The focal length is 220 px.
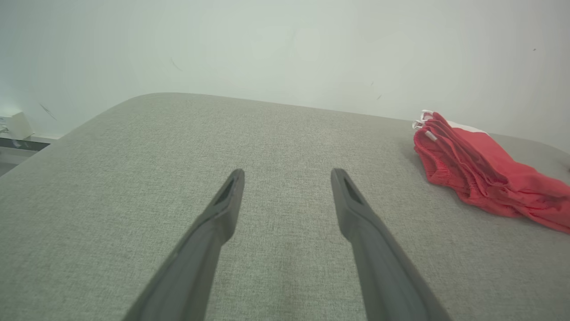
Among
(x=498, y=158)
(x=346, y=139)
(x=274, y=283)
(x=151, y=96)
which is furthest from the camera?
(x=151, y=96)

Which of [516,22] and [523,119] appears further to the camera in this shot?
[523,119]

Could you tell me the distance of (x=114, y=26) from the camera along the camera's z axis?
21.10 inches

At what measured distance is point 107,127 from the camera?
1.051ft

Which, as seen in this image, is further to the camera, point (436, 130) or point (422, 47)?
point (422, 47)

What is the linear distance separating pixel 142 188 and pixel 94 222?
0.164 ft

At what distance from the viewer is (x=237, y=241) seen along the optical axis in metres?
0.188

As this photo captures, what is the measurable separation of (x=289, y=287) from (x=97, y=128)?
0.362m

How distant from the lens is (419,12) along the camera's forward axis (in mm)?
508

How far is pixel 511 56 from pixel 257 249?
2.716ft

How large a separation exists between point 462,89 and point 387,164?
53.7cm

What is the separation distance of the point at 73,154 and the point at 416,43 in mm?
739

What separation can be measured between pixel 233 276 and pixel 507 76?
0.861 m

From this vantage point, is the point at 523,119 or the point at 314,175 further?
the point at 523,119

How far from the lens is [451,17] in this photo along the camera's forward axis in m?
0.509

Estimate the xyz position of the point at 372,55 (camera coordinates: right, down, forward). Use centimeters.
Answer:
(23.1, -30.0, 56.7)

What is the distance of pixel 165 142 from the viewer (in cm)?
28.6

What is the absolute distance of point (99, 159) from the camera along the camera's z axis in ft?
0.828

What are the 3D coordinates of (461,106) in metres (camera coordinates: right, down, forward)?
(0.529, -0.188, 0.631)

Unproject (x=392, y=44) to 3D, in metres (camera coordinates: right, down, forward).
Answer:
(0.277, -0.323, 0.549)

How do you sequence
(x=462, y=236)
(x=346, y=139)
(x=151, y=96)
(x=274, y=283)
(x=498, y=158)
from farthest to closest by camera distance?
(x=151, y=96) > (x=346, y=139) > (x=498, y=158) > (x=462, y=236) > (x=274, y=283)

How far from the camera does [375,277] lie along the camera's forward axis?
0.063 metres

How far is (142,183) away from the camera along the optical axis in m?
0.227
